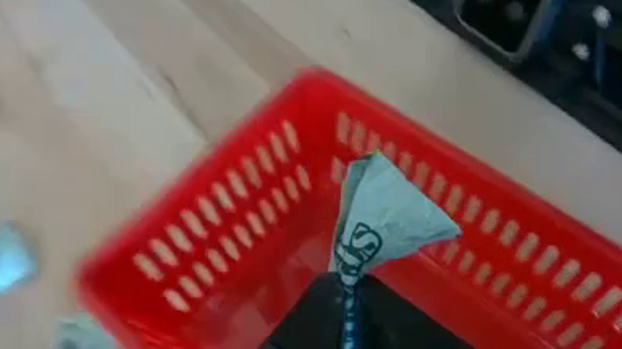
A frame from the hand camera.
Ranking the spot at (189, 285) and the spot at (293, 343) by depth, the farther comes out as the spot at (189, 285).
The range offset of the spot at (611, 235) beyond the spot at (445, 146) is 1.6 inches.
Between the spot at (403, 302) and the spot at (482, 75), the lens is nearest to the spot at (403, 302).
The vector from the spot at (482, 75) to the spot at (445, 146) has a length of 4.3 inches.
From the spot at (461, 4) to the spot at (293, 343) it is 9.0 inches.
